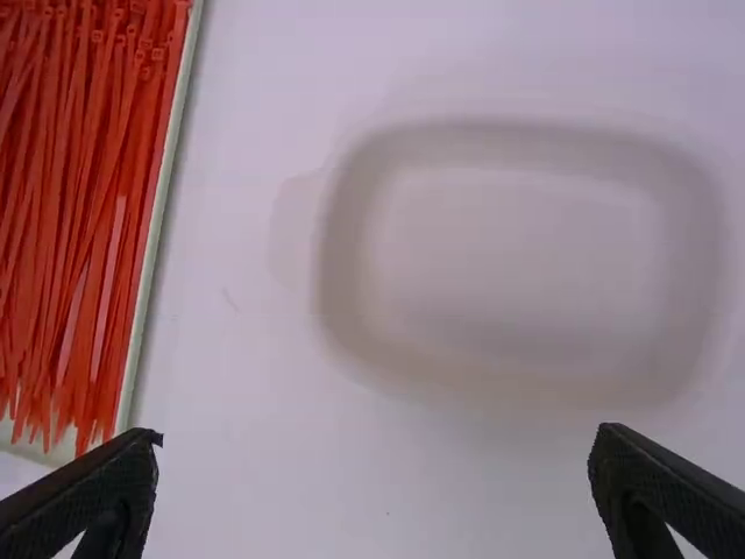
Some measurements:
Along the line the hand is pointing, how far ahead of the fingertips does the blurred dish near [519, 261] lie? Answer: Around 156 mm
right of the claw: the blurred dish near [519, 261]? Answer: Yes
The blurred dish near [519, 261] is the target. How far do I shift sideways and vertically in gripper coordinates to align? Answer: Right 77 mm, then down 23 mm
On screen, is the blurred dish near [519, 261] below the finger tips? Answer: No
